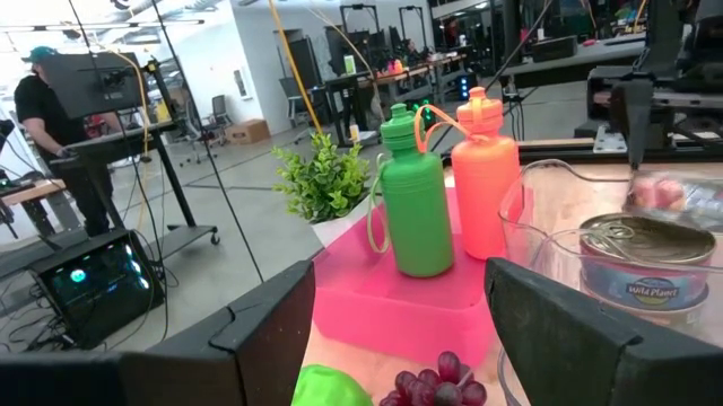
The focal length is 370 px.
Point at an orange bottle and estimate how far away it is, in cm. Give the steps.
Pixel: (487, 178)
Edge pixels: (454, 176), (520, 169)
Span in pixels = √((520 - 454)² + (176 - 169)²) = 66 px
True span ≈ 7.0 cm
Depth = focal length × true span / span in pixels = 370 × 7.0 / 66 = 39.2 cm
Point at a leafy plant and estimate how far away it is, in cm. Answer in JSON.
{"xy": [322, 179], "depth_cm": 44.6}
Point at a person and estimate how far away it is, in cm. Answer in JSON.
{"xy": [41, 134], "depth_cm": 221.4}
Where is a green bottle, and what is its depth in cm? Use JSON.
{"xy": [417, 194], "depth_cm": 38.8}
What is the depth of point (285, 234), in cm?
280.8
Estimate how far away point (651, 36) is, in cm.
55.8
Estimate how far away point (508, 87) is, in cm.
116.3
